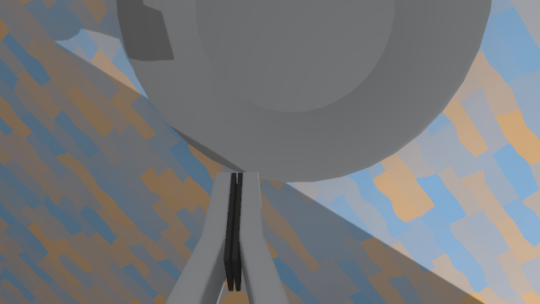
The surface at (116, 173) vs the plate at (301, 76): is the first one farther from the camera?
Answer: yes
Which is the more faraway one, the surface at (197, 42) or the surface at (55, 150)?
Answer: surface at (55, 150)
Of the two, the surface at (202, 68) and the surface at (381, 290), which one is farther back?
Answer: surface at (381, 290)
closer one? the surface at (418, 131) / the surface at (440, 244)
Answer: surface at (418, 131)
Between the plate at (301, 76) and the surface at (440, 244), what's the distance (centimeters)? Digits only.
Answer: 15.7
